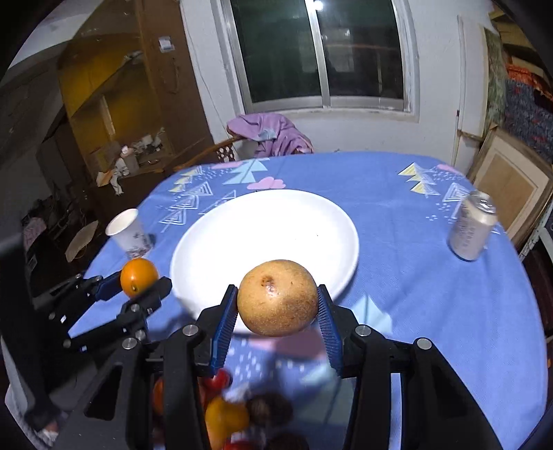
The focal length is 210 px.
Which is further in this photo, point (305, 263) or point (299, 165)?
point (299, 165)

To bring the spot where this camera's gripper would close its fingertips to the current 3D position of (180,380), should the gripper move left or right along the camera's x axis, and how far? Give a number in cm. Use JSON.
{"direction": "left", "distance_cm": 3.1}

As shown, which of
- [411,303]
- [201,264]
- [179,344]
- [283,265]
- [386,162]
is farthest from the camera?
[386,162]

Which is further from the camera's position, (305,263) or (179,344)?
(305,263)

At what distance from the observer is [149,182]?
1.031 metres

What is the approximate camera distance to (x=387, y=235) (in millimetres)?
296

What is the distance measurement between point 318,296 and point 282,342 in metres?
0.131

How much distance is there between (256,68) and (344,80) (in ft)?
1.929

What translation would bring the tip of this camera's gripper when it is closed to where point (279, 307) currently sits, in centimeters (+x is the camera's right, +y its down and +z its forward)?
(0.0, -0.3, -3.2)

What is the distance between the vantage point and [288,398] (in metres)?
0.163

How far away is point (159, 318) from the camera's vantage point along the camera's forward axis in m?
0.251

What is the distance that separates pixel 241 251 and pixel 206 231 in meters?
0.078

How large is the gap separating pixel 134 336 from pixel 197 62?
155.6 centimetres

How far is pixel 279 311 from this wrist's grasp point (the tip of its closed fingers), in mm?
32

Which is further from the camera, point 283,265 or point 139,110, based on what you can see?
point 139,110

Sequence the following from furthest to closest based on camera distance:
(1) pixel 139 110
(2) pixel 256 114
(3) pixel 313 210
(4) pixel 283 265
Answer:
1. (1) pixel 139 110
2. (2) pixel 256 114
3. (3) pixel 313 210
4. (4) pixel 283 265

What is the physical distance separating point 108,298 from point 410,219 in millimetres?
421

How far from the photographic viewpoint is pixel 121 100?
109.5 centimetres

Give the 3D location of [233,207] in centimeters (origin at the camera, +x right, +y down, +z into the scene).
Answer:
(-7.8, -5.2, 37.0)

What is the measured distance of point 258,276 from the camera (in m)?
0.107

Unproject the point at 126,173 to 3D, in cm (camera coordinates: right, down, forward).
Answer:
(-99.3, -41.3, 109.1)

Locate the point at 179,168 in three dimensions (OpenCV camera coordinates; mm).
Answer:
(-493, -344, 953)

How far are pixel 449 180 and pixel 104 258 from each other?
80.4cm

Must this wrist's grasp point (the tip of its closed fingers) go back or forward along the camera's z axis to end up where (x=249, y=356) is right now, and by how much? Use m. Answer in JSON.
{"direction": "forward", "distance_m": 0.074}

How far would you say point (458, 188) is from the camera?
0.333 meters

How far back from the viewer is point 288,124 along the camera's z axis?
0.971 meters

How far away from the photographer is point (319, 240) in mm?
304
